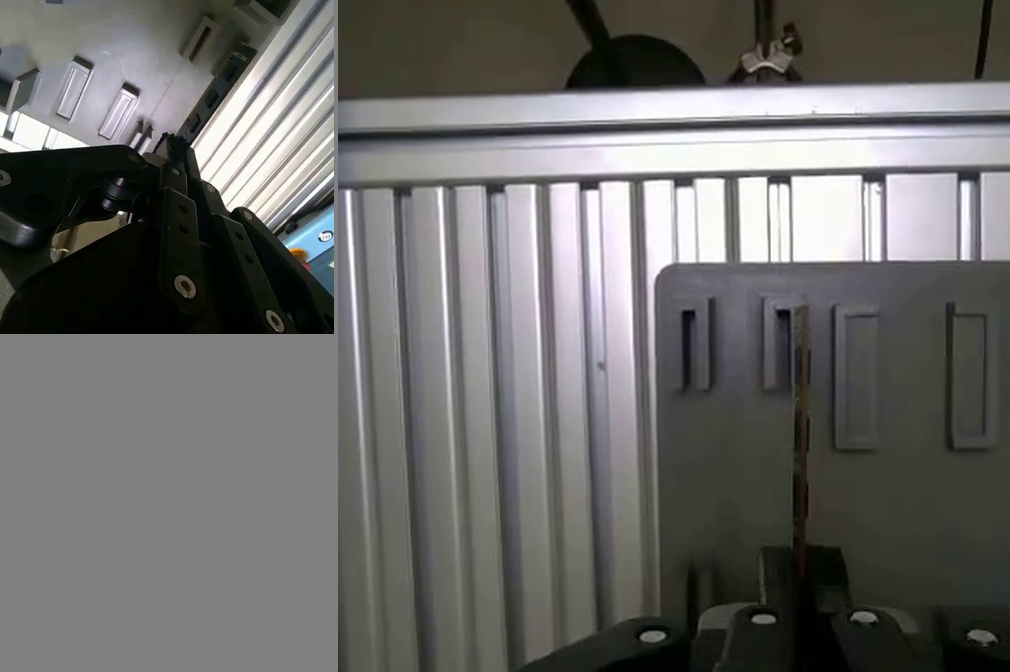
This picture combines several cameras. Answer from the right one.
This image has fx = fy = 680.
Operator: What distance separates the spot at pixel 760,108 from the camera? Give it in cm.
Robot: 28.2 cm.
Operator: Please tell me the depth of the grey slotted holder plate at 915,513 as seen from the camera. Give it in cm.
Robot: 27.0 cm.
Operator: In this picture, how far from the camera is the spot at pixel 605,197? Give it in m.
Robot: 0.291 m.
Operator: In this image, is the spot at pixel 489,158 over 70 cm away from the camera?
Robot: Nope.
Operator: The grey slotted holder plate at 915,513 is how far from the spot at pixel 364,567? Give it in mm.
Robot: 239 mm.
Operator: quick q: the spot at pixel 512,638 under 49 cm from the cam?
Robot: Yep.
